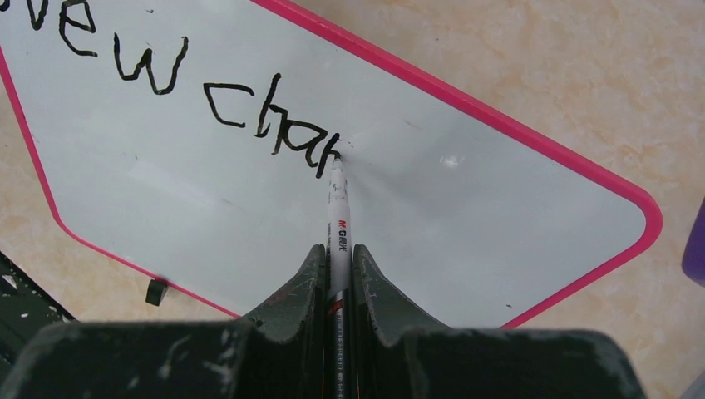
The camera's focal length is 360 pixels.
Input: Okay, the point at 168,205 versus the point at 295,307: which one's closer to the camera?
Output: The point at 295,307.
Input: What's the range from the camera to the point at 550,302?
Output: 206 millimetres.
Input: i need the depth for the point at 323,287
Output: 93 millimetres.
Input: Camera distance of the point at 56,314?
Output: 350 millimetres.
Input: Let me know the depth of the point at 146,312.
Output: 357 millimetres.
Input: Looking at this photo, what's the depth of the point at 37,168?
Output: 267 millimetres.
